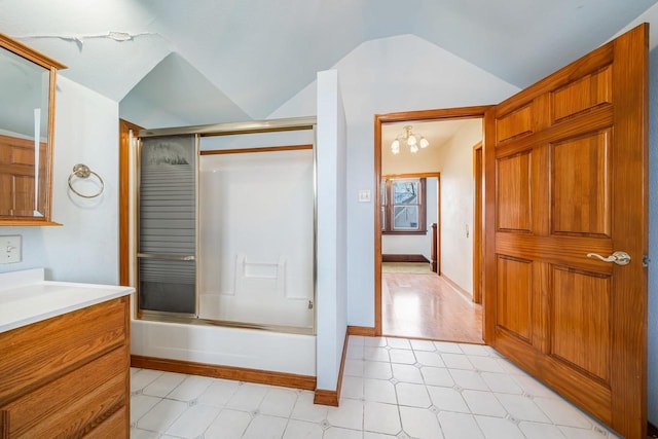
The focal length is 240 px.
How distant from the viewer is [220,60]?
1665 millimetres

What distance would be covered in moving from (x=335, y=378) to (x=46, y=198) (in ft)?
5.53

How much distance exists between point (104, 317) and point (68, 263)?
1.97ft

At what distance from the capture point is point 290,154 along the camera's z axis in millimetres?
2330

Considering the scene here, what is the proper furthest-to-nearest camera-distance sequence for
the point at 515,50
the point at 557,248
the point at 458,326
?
the point at 458,326 > the point at 515,50 > the point at 557,248

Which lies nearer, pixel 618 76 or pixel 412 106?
pixel 618 76

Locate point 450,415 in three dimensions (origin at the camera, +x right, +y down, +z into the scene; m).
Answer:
(0.66, 1.07, 1.29)

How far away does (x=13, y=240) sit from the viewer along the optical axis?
101 cm

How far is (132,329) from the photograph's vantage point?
1.71 m

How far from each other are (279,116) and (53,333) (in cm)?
219

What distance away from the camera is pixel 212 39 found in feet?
4.98

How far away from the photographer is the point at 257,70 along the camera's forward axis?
189cm

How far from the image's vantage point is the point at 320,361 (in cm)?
139

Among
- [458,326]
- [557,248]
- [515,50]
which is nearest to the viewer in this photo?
[557,248]

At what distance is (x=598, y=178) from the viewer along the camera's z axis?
1.25 m

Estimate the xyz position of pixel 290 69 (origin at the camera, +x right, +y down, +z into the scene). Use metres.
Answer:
(-0.33, -1.30, 2.05)

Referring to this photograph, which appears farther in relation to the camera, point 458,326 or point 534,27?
point 458,326

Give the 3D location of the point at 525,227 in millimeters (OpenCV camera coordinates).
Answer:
(1382, 58, 1658)

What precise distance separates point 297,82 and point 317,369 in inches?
92.3

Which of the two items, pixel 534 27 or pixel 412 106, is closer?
pixel 534 27

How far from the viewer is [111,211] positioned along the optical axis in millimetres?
1424

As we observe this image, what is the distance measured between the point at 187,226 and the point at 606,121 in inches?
102

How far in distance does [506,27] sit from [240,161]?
2387 millimetres
